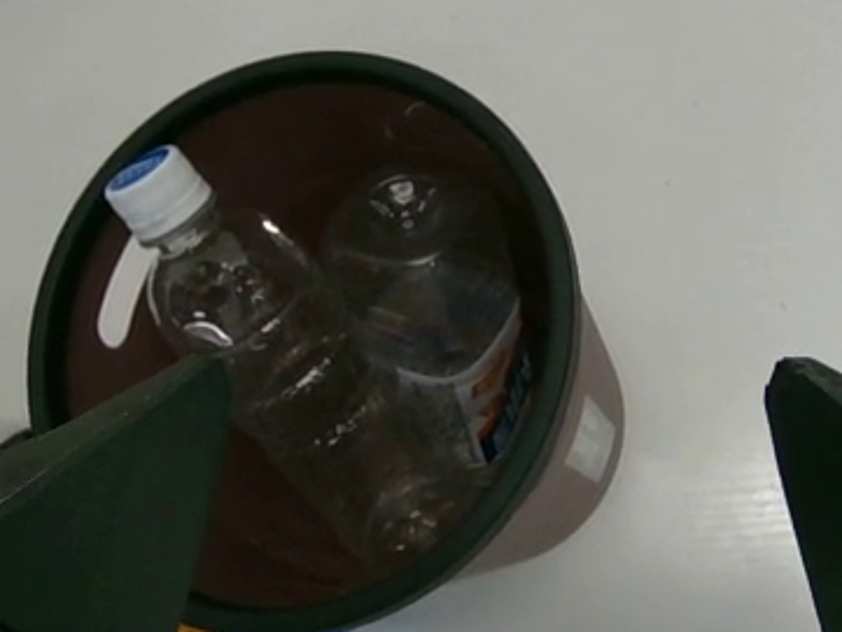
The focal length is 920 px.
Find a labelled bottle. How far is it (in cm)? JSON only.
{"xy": [414, 243], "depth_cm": 36.0}
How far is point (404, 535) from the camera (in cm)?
40.4
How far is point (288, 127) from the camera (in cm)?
35.2
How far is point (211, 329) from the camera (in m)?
0.328
